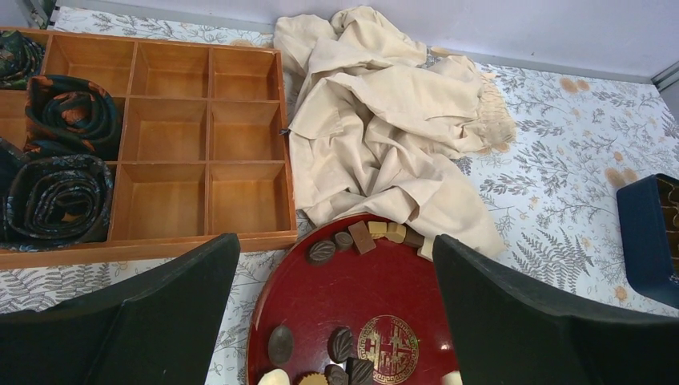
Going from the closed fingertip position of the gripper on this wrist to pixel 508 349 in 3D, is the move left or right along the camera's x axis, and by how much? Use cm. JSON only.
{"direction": "right", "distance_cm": 4.4}

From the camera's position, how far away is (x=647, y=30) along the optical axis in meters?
0.643

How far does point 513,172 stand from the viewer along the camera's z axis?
53.2 centimetres

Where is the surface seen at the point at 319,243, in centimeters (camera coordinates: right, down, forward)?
(-2.5, 5.3, 38.8)

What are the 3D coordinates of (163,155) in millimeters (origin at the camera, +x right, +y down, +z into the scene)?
(-209, -48, 403)

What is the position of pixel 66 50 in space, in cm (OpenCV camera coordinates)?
(-32.6, -17.2, 40.3)

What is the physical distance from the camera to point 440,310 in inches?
15.91

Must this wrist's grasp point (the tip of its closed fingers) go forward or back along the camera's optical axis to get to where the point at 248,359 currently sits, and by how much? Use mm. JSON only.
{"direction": "forward", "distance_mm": 166}

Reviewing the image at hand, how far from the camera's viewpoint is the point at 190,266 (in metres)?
0.103

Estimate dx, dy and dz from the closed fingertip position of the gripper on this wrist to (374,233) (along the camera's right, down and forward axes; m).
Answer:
(0.041, 0.024, 0.257)

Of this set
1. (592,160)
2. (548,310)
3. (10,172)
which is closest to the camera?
(548,310)

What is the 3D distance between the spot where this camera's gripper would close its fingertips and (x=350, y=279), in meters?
0.255

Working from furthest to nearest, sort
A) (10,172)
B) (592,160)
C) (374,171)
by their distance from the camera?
1. (592,160)
2. (374,171)
3. (10,172)

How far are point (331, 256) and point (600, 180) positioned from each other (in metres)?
0.493

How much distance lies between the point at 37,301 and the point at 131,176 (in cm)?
14.1

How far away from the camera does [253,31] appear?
1.734ft

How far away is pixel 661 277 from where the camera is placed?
454 mm

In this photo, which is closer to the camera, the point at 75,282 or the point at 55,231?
the point at 55,231

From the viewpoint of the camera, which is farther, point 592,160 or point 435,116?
point 592,160

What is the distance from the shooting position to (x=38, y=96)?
0.332 metres

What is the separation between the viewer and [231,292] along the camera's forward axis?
0.361m

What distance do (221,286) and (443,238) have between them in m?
0.089

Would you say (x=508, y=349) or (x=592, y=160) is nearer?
(x=508, y=349)

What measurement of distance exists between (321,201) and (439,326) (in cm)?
19.9

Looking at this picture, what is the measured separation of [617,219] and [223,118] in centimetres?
61.6

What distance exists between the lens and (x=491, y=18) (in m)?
0.579

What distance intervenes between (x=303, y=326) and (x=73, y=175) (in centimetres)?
27.0
